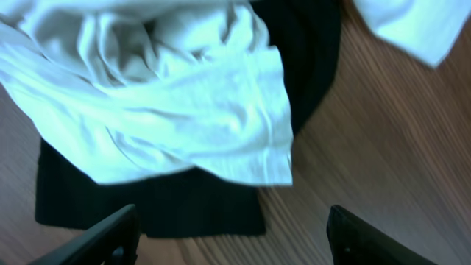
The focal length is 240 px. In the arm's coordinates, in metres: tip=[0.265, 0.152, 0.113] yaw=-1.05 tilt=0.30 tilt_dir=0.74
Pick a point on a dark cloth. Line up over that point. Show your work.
Dark cloth: at (190, 205)
Going straight down, the gripper lands at: (242, 160)
Error right in the image ≈ -0.049 m
Error up in the image ≈ -0.053 m
Image right, in the arm's axes = (cos(yaw), sin(yaw)) = (cos(-1.05), sin(-1.05)) = (0.498, -0.867)
Image up, in the arm's axes = (-sin(yaw), cos(yaw)) = (0.867, 0.498)
Move = error right × image right + error up × image up = -0.049 × (0.498, -0.867) + (-0.053) × (0.867, 0.498) = (-0.070, 0.016) m
New position = tip + move = (0.265, 0.152) + (-0.070, 0.016) = (0.195, 0.168) m
Length of the move = √((-0.070)² + 0.016²) = 0.072 m
Lined up before the move (within 0.02 m)? 0.072 ≥ 0.02, so no
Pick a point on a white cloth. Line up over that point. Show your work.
White cloth: at (152, 105)
Going straight down, the gripper lands at: (242, 160)
Error right in the image ≈ -0.059 m
Error up in the image ≈ 0.041 m
Image right, in the arm's axes = (cos(yaw), sin(yaw)) = (cos(-1.05), sin(-1.05)) = (0.498, -0.867)
Image up, in the arm's axes = (-sin(yaw), cos(yaw)) = (0.867, 0.498)
Move = error right × image right + error up × image up = -0.059 × (0.498, -0.867) + 0.041 × (0.867, 0.498) = (0.006, 0.072) m
New position = tip + move = (0.265, 0.152) + (0.006, 0.072) = (0.271, 0.224) m
Length of the move = √(0.006² + 0.072²) = 0.072 m
Lined up before the move (within 0.02 m)? 0.072 ≥ 0.02, so no
